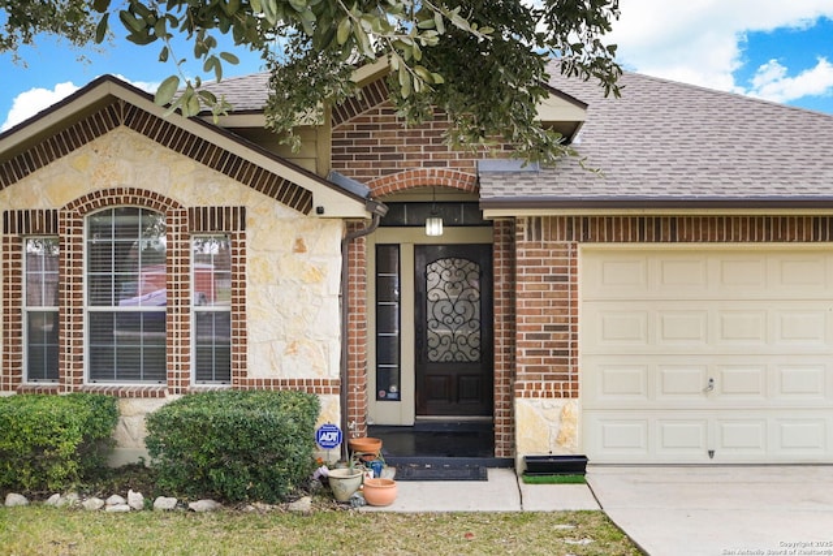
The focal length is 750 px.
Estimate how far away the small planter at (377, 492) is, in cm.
740.6
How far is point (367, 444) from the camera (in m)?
8.586
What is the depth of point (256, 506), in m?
7.137
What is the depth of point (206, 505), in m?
7.133
